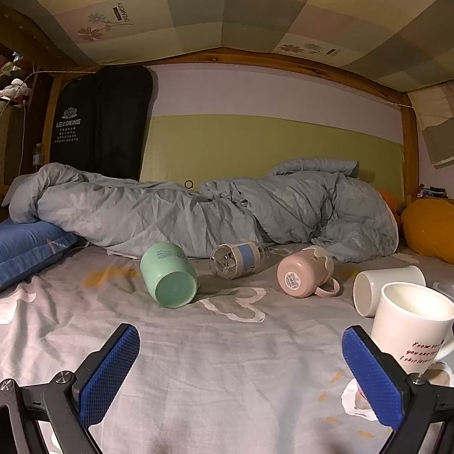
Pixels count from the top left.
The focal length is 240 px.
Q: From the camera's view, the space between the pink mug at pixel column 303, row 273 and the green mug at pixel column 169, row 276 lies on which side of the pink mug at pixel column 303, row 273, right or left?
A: left
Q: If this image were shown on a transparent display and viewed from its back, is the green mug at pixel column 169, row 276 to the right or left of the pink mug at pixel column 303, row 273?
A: right
